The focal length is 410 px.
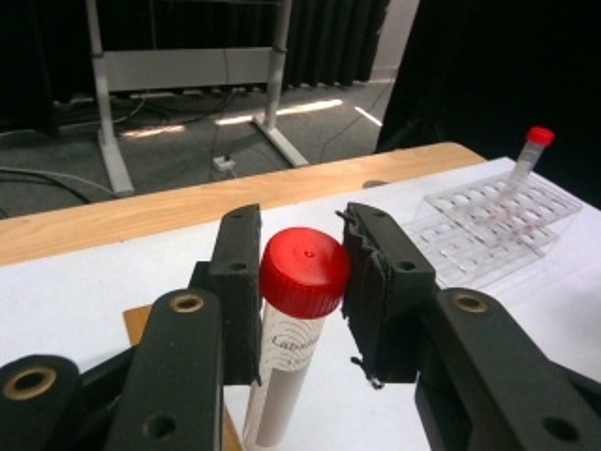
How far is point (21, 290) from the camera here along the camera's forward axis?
0.32m

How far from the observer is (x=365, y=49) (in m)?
2.60

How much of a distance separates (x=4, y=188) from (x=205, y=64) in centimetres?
91.0

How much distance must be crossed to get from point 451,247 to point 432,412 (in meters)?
0.39

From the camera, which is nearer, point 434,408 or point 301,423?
point 434,408

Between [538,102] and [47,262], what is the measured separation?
1302 mm

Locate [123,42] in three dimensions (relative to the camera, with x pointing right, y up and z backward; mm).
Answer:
(-775, 801, -1713)

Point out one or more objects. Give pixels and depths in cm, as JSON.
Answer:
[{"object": "red screw cap", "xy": [299, 311], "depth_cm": 8.7}]

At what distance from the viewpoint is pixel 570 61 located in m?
1.11

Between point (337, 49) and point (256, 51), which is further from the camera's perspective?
point (337, 49)

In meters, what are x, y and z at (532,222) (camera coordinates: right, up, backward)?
(0.220, 0.003, -0.409)

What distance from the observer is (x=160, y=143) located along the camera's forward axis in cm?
175.4

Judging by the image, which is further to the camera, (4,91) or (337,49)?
(337,49)

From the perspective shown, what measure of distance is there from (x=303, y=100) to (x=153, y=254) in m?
2.16

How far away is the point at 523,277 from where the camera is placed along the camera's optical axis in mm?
451

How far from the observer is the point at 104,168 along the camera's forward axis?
5.106 feet

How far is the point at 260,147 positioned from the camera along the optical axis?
6.161 feet

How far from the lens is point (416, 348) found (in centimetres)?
7.8
